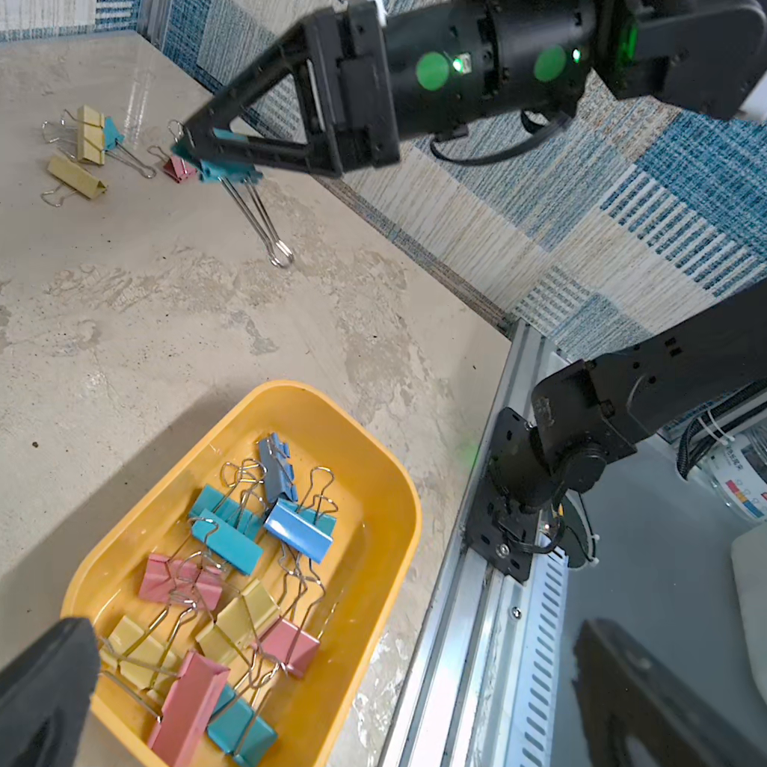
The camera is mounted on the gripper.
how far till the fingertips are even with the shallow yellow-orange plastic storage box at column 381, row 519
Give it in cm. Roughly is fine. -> 26 cm
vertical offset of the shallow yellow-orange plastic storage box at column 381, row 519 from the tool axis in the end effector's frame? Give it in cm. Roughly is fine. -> down by 21 cm
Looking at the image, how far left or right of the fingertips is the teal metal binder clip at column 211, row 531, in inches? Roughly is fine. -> left by 3 in
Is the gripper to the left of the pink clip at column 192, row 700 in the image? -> no
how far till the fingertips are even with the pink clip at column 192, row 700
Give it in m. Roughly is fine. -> 0.11 m
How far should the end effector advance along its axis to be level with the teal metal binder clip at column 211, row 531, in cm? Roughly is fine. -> 19 cm
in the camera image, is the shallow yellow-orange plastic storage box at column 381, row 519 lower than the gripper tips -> no
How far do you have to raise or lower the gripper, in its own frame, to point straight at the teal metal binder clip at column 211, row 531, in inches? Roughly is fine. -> down by 6 in
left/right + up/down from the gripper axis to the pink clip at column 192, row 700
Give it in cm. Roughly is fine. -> left by 8 cm, then down by 20 cm
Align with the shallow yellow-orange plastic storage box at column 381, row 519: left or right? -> right
